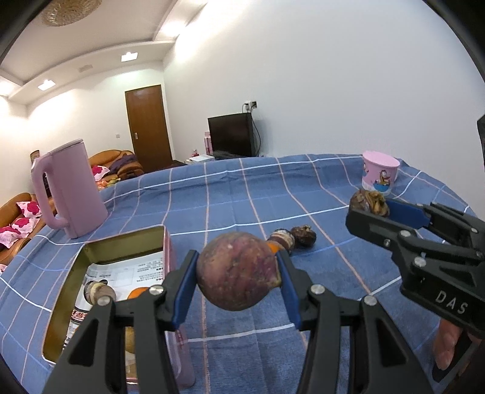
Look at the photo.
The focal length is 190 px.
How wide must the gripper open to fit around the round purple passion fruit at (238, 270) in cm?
4.6
